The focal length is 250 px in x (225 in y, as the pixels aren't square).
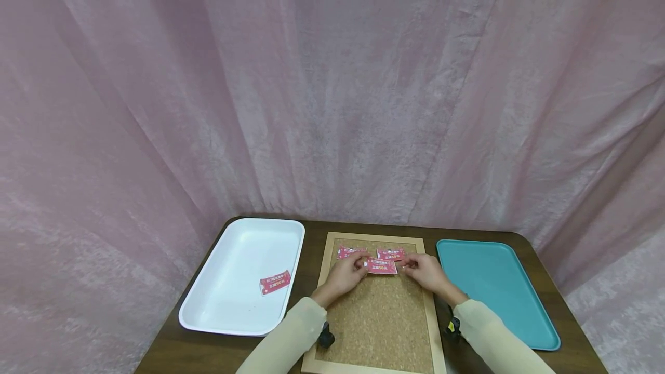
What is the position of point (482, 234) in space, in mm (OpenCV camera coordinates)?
(488, 182, 833)

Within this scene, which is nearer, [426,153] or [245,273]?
[426,153]

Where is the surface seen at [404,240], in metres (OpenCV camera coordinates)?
(0.217, 0.193, 0.791)

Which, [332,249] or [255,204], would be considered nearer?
[332,249]

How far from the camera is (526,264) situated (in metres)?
0.700

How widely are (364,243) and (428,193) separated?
10.18 inches

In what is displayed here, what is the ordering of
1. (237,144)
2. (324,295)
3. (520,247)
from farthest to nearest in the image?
(520,247) → (237,144) → (324,295)

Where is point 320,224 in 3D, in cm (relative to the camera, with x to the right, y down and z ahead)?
(-5.6, 16.0, 93.3)

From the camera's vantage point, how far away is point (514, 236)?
32.28 inches

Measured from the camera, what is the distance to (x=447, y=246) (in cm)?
77.2

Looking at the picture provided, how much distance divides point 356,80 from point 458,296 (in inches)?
21.22

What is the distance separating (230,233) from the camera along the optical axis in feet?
2.517

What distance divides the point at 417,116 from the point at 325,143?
0.228 m

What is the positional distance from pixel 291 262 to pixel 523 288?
0.635 metres

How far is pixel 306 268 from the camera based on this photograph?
780 millimetres

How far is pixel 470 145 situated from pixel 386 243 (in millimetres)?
395

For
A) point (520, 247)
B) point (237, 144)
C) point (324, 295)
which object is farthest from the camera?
point (520, 247)

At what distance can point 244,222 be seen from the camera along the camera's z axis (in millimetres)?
814

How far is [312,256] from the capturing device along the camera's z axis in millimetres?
817

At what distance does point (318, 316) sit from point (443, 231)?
534 mm

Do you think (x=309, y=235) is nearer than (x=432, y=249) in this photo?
No

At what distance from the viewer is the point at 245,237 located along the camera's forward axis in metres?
0.768

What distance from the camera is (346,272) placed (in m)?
0.600
